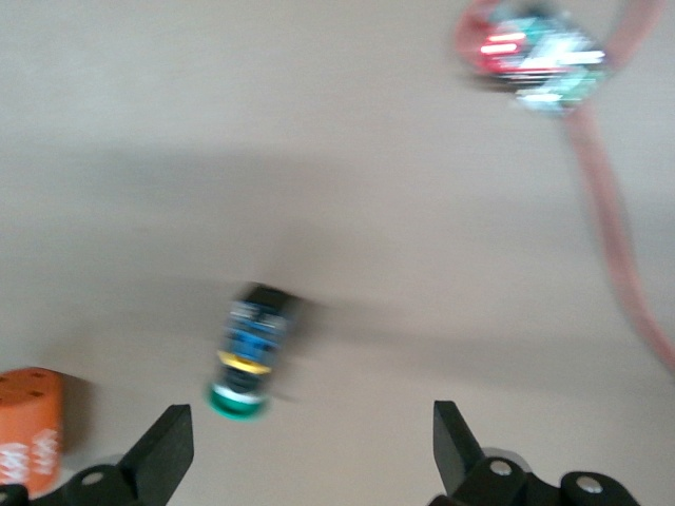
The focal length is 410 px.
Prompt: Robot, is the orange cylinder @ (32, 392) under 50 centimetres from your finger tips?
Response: yes

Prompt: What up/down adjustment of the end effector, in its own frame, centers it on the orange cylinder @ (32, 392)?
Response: down 3.9 centimetres

